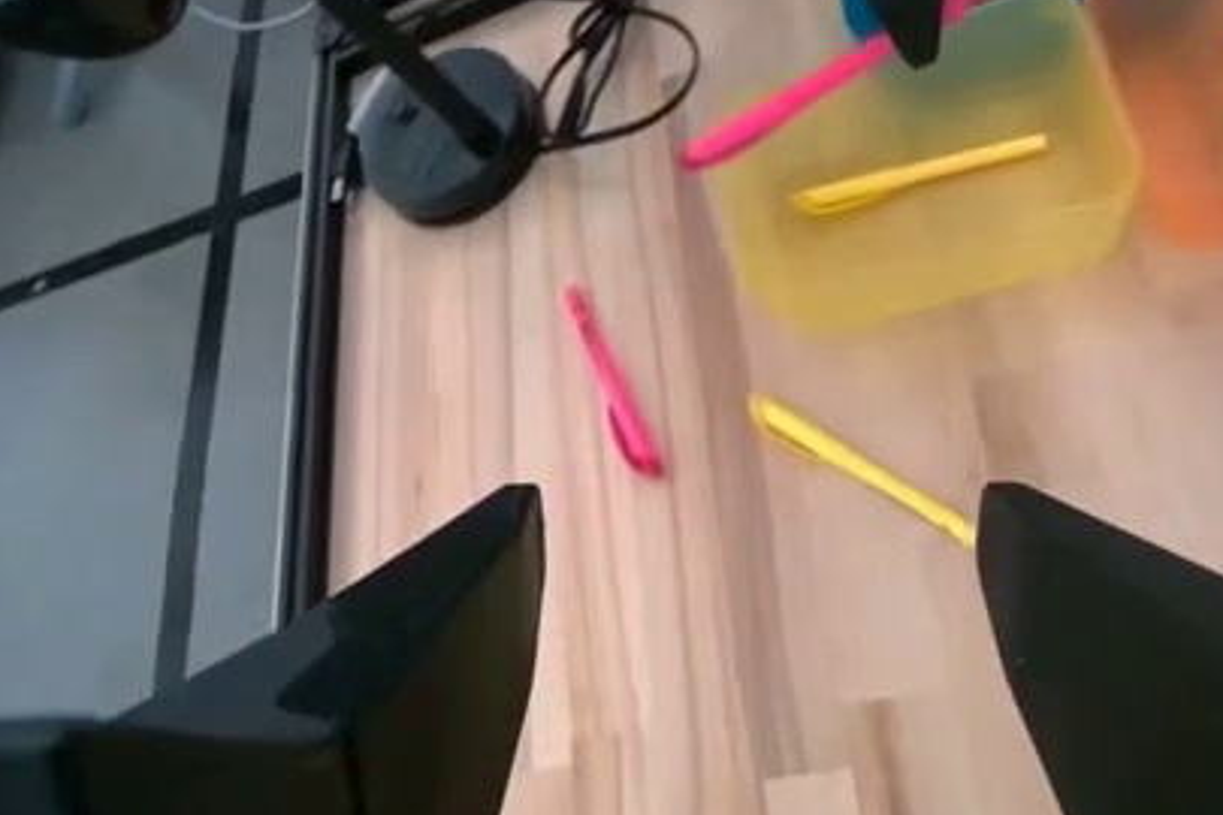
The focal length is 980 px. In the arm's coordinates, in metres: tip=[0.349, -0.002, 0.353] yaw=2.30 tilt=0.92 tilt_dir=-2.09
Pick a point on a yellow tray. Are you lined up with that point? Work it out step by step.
Yellow tray: at (1034, 252)
Going straight down, the gripper lands at: (1049, 806)
Offset right in the picture ≈ 0.038 m
Offset up in the picture ≈ 0.233 m
Picture right, in the arm's axes = (cos(yaw), sin(yaw)) = (cos(2.30), sin(2.30)) = (-0.666, 0.746)
Picture up, in the arm's axes = (-sin(yaw), cos(yaw)) = (-0.746, -0.666)
Move = offset right × picture right + offset up × picture up = 0.038 × (-0.666, 0.746) + 0.233 × (-0.746, -0.666) = (-0.199, -0.127) m
Goal = tip + move = (0.349, -0.002) + (-0.199, -0.127) = (0.150, -0.129) m
Distance to move = √((-0.199)² + (-0.127)²) = 0.236 m
Lined up (within 0.02 m)? 0.236 ≥ 0.02, so no
